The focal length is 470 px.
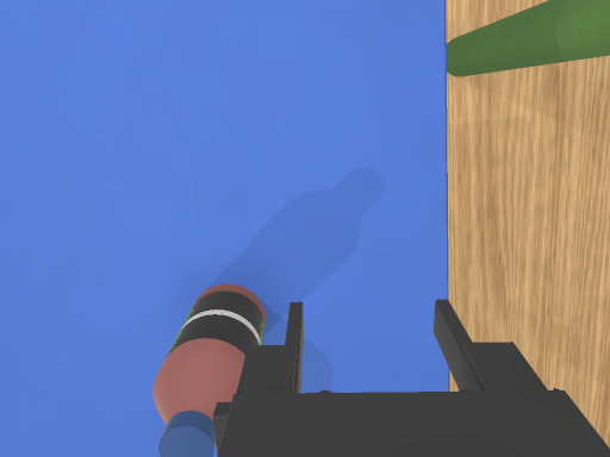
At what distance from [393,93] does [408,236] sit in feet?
0.38

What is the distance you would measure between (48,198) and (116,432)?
225 mm

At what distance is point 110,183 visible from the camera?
0.37 metres

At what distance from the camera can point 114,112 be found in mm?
358

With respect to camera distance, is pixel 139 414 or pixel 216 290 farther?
pixel 139 414

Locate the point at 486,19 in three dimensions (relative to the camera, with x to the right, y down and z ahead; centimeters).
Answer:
(41.7, -48.0, 107.0)

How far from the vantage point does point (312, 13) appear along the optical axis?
1.117 feet

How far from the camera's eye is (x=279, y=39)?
0.34 metres

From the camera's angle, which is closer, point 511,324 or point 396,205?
point 396,205

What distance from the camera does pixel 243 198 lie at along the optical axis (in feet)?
1.24

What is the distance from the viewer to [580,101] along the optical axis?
3.676ft

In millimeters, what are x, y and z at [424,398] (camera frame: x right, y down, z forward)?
(28, 39, 107)

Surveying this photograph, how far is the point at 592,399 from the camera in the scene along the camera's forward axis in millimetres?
1342

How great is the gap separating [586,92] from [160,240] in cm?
113.0

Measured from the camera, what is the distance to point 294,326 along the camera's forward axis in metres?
0.16

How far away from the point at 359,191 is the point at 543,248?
40.42 inches

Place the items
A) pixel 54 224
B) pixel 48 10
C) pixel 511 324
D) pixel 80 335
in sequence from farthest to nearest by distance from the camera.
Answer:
pixel 511 324
pixel 80 335
pixel 54 224
pixel 48 10
